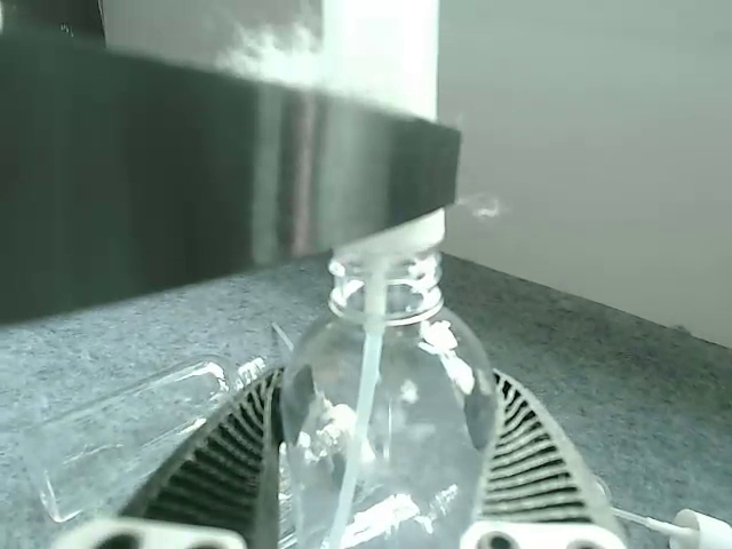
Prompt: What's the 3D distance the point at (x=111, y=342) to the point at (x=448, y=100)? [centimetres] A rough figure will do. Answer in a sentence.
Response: The Euclidean distance from the point at (x=111, y=342) to the point at (x=448, y=100) measures 33 cm.

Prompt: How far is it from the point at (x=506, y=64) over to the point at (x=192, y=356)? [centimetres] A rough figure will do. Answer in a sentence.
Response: The distance from the point at (x=506, y=64) to the point at (x=192, y=356) is 33 cm.

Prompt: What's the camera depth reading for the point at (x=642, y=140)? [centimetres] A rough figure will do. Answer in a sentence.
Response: The distance from the camera to the point at (x=642, y=140) comes out to 39 cm.

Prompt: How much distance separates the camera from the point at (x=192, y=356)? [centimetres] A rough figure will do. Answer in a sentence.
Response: The distance from the camera to the point at (x=192, y=356) comes out to 32 cm.

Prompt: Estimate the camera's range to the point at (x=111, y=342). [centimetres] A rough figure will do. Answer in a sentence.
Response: Measured from the camera, the point at (x=111, y=342) is 33 cm away.

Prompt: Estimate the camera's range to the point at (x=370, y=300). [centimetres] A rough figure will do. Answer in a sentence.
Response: Judging by eye, the point at (x=370, y=300) is 10 cm from the camera.

